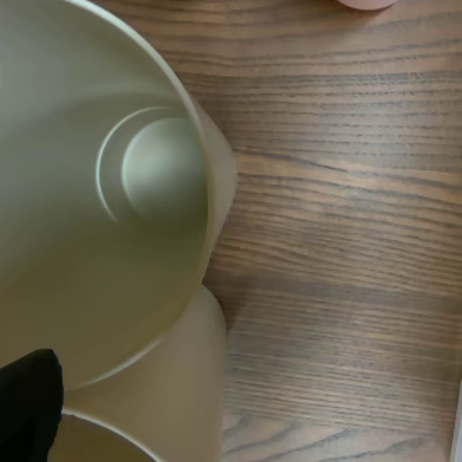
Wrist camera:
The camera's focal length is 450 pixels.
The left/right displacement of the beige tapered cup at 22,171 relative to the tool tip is 101 mm left.
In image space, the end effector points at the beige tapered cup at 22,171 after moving up.
